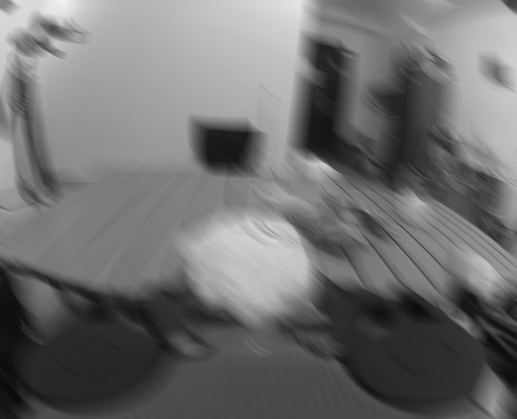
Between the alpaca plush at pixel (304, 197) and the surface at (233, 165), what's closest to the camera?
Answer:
the alpaca plush at pixel (304, 197)
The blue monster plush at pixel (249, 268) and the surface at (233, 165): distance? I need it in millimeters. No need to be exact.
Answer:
1316 mm
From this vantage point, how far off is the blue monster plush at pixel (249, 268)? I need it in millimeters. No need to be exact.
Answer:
125 mm
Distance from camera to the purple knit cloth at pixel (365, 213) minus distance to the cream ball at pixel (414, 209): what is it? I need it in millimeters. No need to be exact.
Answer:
-63 mm
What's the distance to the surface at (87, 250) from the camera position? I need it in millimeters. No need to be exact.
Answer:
279 mm
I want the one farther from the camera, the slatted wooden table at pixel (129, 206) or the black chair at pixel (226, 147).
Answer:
the black chair
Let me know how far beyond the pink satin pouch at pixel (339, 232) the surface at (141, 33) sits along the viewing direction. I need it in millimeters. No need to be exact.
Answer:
1055 mm
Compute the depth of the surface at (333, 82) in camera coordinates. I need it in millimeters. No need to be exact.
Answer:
3580 mm
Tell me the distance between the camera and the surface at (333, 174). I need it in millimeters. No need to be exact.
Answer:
372 mm
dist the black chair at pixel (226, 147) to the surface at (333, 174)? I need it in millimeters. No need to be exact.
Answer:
1078 mm
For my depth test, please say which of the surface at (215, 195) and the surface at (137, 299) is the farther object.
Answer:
the surface at (215, 195)
